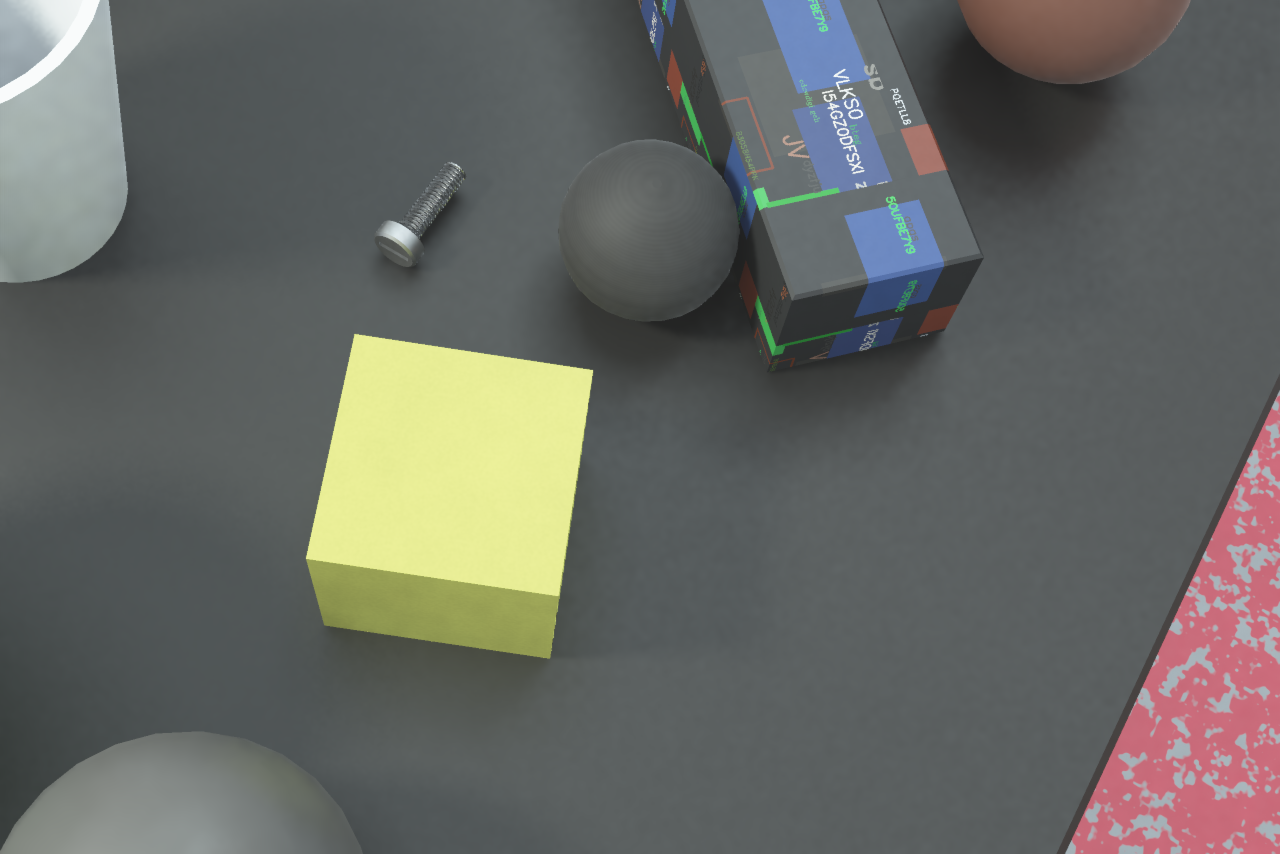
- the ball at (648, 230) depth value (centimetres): 36.6
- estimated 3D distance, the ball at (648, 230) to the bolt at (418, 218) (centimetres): 6.0
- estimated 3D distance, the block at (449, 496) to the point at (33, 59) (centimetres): 14.7
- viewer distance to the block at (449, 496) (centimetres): 33.4
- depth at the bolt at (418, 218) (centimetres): 39.6
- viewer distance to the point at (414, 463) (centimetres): 33.6
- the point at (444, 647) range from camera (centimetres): 36.6
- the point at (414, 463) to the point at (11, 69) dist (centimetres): 14.2
